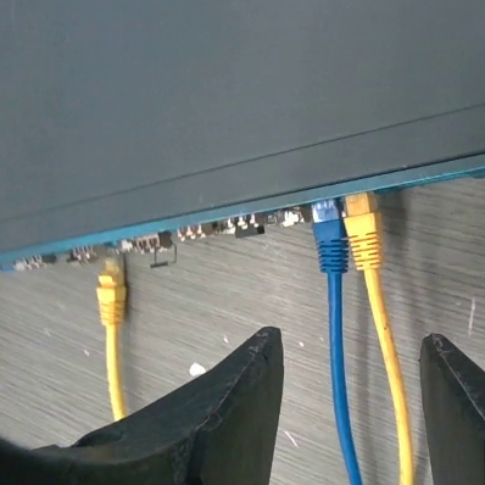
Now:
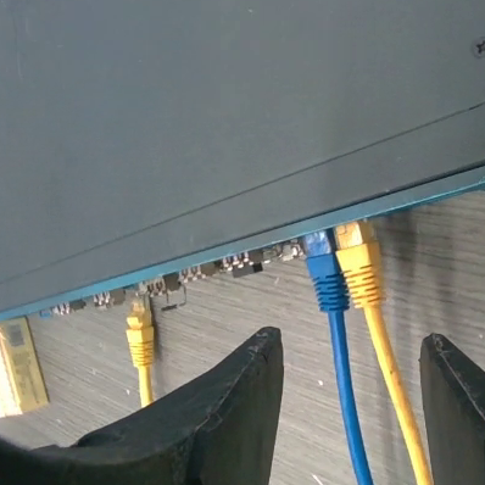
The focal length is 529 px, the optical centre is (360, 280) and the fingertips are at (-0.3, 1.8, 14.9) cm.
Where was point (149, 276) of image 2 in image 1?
[146, 231]
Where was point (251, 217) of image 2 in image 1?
[268, 181]
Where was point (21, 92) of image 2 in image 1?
[13, 39]
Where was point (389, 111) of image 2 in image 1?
[413, 98]
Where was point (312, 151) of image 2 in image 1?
[331, 126]
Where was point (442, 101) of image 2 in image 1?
[459, 95]
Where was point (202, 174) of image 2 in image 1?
[220, 138]
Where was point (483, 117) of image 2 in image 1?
out of view
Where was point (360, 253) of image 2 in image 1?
[367, 220]
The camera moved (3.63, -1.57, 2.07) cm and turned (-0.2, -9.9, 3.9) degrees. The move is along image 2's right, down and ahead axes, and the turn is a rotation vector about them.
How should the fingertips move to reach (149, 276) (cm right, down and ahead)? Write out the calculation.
Match in image 1: (146, 231)
Lens distortion: small
Without the rotation = (146, 231) rotated by (0.2, 9.9, -3.9) degrees = (244, 243)
Parallax in x = 244 - 149 = 95 px
Pixels from centre = 244 - 360 = -116 px
Depth = (focal length * move right - pixels from centre * move ahead) / parallax = (529 * 3.63 - (-116) * 2.07) / 95 = (1920.27 - (-240.12)) / 95 = 2160.39 / 95 = 22.7 cm
Right of the camera = (x - centre x) * depth / focal length = (149 - 360) * 22.7 / 529 = -9.1 cm
Down from the camera = (y - centre y) * depth / focal length = (276 - 280) * 22.7 / 529 = -0.2 cm
From the fingertips = (right, down, depth) - fingertips = (-9.1, -0.2, 22.7) - (-0.3, 1.8, 14.9) = (-8.8, -2.0, 7.8) cm
Between the fingers? no
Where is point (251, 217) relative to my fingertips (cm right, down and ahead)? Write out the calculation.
Match in image 1: (268, 181)
Lens distortion: small
Without the rotation = (268, 181) rotated by (0.2, 9.9, -3.9) degrees = (354, 184)
Parallax in x = 354 - 251 = 103 px
Pixels from centre = 354 - 360 = -6 px
Depth = (focal length * move right - pixels from centre * move ahead) / parallax = (529 * 3.63 - (-6) * 2.07) / 103 = (1920.27 - (-12.42)) / 103 = 1932.69 / 103 = 18.8 cm
Right of the camera = (x - centre x) * depth / focal length = (251 - 360) * 18.8 / 529 = -3.9 cm
Down from the camera = (y - centre y) * depth / focal length = (217 - 280) * 18.8 / 529 = -2.2 cm
From the fingertips = (right, down, depth) - fingertips = (-3.9, -2.2, 18.8) - (-0.3, 1.8, 14.9) = (-3.6, -4.0, 3.9) cm
Between the fingers? no
